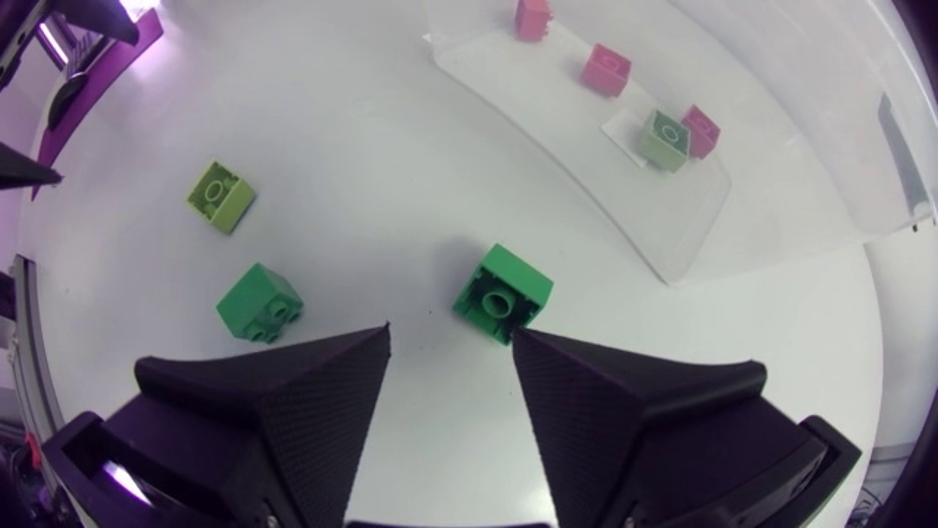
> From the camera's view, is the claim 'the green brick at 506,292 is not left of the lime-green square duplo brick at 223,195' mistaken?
No
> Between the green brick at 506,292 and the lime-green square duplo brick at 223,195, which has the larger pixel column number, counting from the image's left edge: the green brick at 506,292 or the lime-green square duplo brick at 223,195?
The green brick
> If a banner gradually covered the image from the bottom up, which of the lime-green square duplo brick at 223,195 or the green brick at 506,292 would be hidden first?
The green brick
